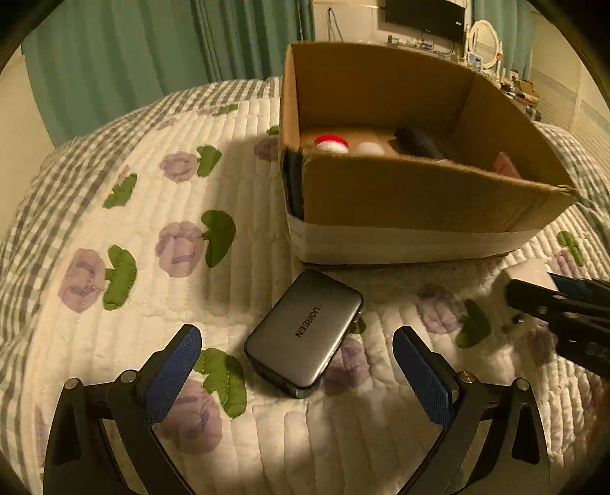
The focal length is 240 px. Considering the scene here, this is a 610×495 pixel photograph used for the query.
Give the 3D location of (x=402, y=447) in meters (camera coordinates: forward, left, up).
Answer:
(0.091, -0.060, -0.105)

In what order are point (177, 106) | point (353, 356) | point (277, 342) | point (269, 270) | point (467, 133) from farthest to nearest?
point (177, 106), point (467, 133), point (269, 270), point (353, 356), point (277, 342)

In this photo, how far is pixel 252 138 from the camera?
0.767 ft

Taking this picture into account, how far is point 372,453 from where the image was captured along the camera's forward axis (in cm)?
9.1

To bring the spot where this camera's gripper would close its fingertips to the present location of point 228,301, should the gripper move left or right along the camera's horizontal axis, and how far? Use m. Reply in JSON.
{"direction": "left", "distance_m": 0.045}

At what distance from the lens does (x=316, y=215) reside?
0.103 meters

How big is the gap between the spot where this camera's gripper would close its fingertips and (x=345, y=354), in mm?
40

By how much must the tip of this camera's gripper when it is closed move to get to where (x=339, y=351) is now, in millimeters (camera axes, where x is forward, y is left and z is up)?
(9, -27, -23)

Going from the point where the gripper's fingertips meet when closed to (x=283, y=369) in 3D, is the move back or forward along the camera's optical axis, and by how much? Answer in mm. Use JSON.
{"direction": "back", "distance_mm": 28}

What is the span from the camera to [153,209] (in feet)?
0.555

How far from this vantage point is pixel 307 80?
185 millimetres

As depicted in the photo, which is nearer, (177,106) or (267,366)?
(267,366)

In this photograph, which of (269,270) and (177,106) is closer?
(269,270)

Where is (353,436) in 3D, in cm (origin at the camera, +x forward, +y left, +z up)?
(9.9, -3.1, -9.6)

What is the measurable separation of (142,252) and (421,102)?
12.56 inches

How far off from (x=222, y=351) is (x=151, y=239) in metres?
0.101

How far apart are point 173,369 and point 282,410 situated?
0.221 ft

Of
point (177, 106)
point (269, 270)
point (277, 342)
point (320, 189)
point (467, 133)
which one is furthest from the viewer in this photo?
point (177, 106)

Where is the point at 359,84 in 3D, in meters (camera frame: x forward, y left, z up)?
(0.187, -0.065, 0.184)

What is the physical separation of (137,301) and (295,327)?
107 millimetres

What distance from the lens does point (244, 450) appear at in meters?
0.091

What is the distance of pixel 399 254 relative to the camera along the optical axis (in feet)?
0.445

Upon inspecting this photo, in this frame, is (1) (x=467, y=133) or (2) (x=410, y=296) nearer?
(2) (x=410, y=296)

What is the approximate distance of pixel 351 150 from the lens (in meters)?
0.220

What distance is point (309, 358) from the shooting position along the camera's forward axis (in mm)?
107

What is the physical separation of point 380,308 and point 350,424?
8.1 cm

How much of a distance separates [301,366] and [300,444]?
0.048m
